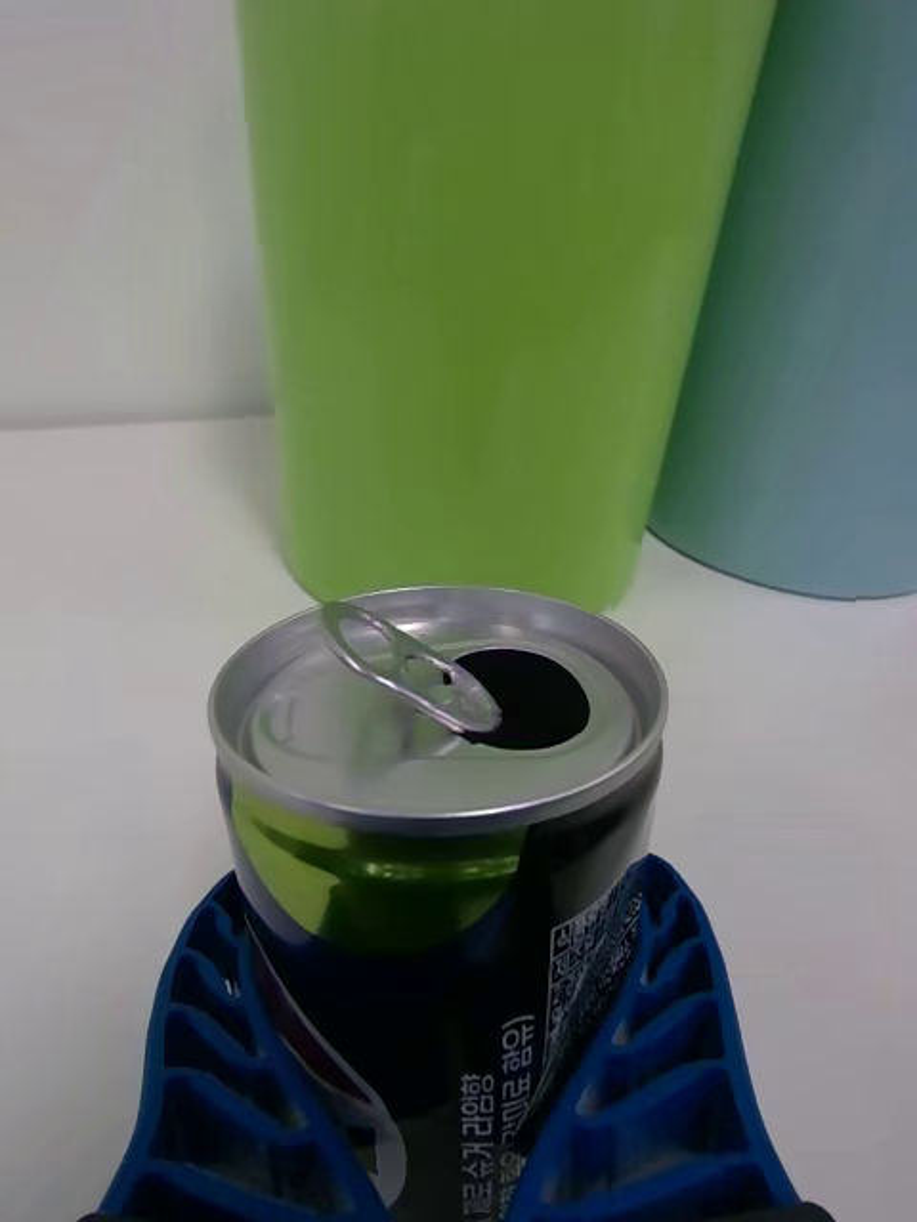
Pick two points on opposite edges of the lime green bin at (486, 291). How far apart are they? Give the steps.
True span ≈ 13.2 cm
Edges: (268, 304), (698, 304)
Span in pixels = 698 - 268 = 430 px
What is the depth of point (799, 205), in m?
0.242
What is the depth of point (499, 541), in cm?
24.0
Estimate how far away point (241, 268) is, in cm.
39.4
